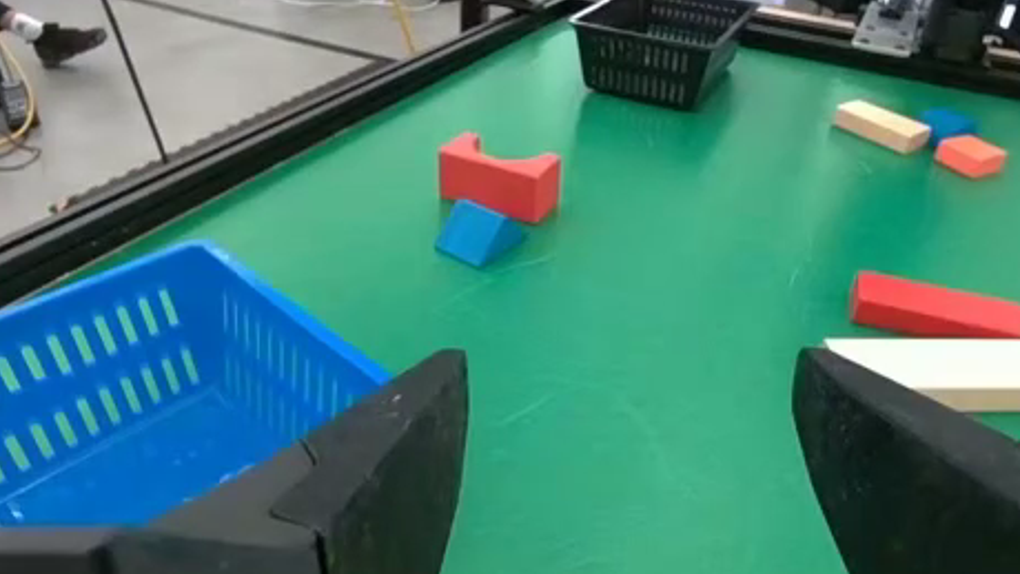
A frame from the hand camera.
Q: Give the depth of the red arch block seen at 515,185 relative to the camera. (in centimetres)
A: ~37.6 cm
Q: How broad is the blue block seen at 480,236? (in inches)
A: ~1.3 in
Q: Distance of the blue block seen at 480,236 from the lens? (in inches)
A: ~13.9 in
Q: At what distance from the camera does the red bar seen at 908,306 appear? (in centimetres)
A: ~31.9 cm
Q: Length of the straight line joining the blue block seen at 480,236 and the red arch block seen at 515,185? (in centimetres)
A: ~4.0 cm
